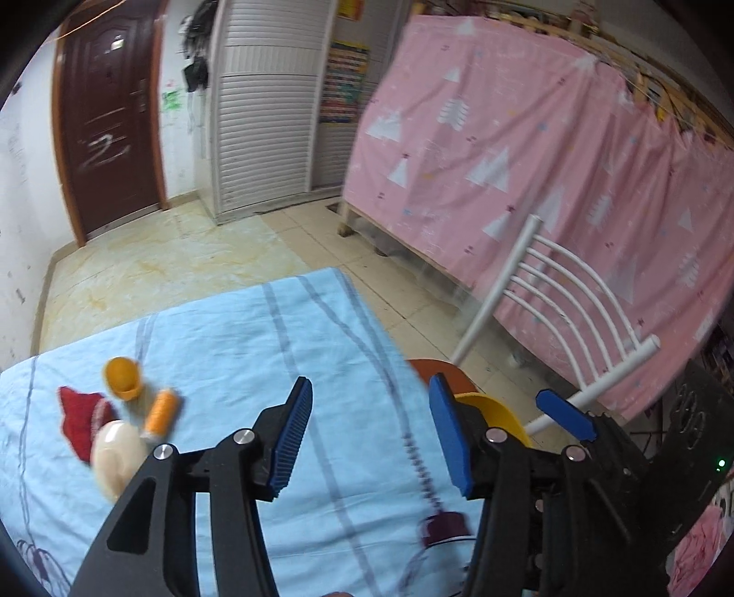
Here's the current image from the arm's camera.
Q: Distance of the spot at [596, 312] from camera < 60 centimetres? Write 1 for yes and 0 for no.
A: 0
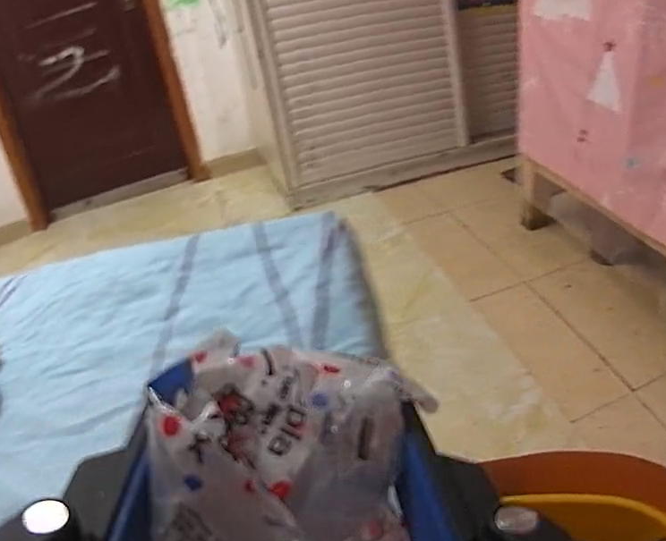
Q: Distance of the spot at [140, 249] from camera < 30 centimetres? Write 1 for yes and 0 for no.
A: 0
